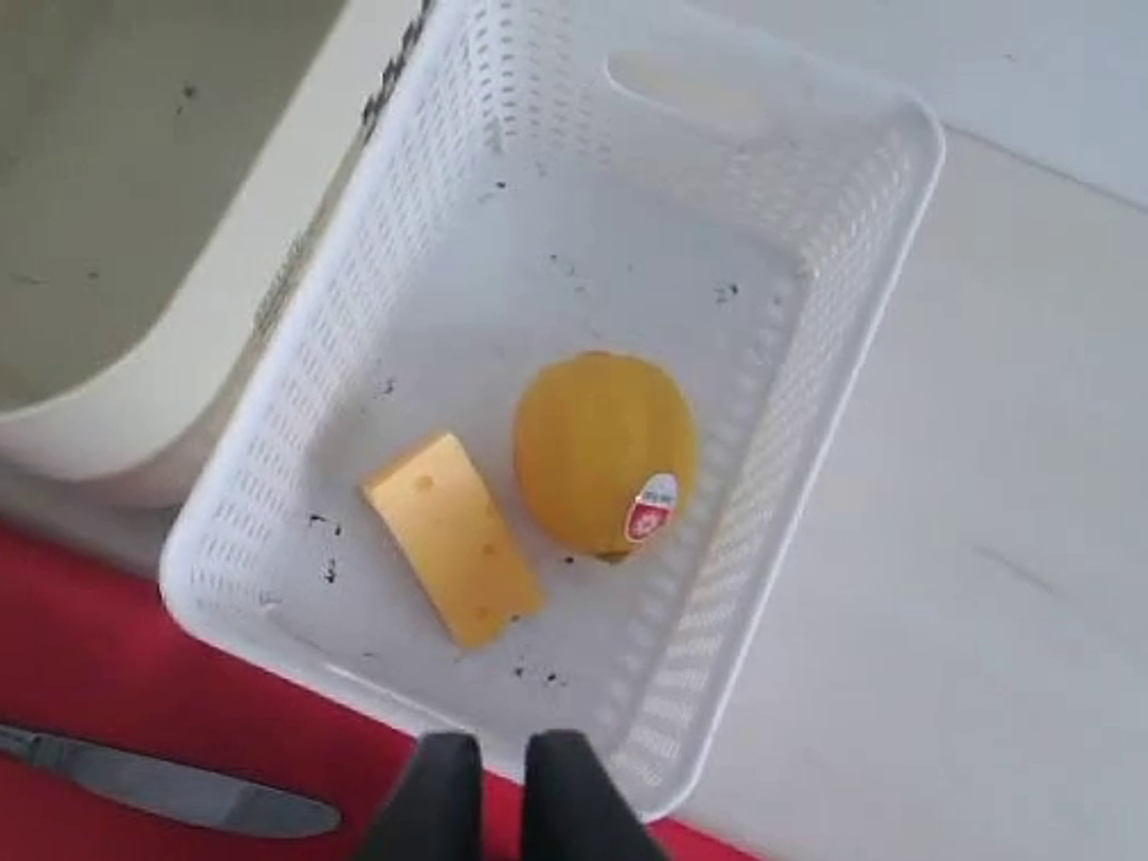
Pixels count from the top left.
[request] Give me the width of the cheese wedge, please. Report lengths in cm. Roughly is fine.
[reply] 3 cm
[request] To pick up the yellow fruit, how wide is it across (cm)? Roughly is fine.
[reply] 6 cm
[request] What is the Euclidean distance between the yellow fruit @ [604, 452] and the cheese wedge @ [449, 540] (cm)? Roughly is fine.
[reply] 6 cm
